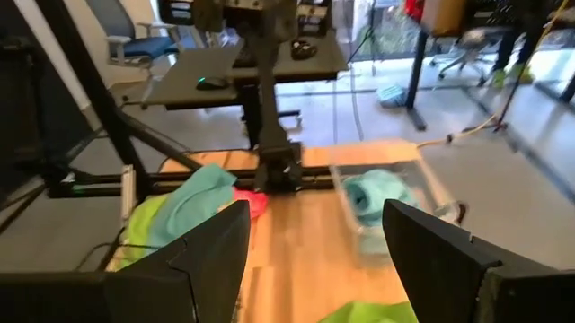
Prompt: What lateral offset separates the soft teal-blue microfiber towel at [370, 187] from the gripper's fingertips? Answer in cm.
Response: Right by 13.1 centimetres.

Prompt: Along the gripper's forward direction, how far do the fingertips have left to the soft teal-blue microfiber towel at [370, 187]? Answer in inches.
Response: ~15.3 inches.

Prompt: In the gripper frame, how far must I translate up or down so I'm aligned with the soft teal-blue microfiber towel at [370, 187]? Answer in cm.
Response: Down by 17.8 centimetres.

